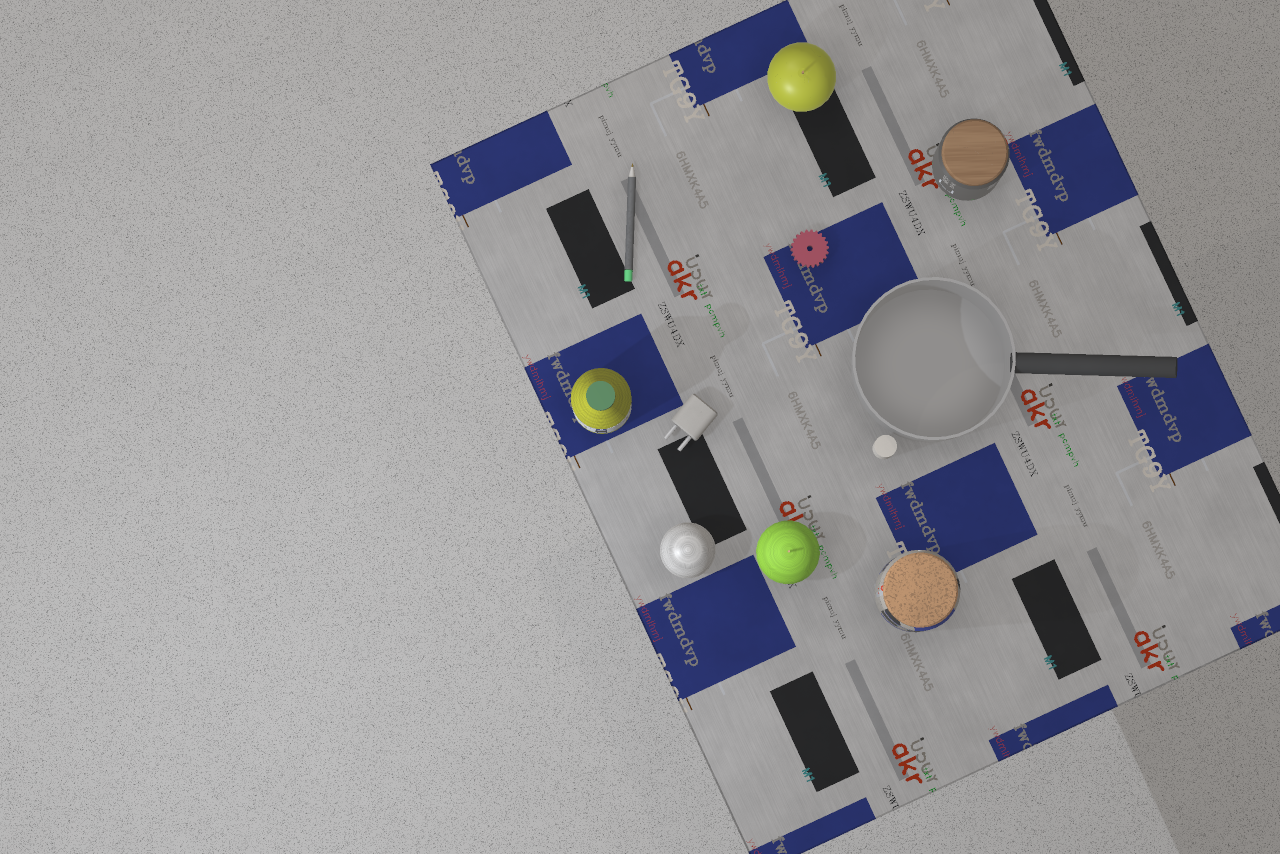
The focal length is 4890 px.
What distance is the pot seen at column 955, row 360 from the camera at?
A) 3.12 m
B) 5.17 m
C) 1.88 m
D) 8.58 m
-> B
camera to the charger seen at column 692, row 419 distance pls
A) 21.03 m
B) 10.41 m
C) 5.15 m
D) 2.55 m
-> C
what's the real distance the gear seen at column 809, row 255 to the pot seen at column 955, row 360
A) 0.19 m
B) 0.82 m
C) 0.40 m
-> A
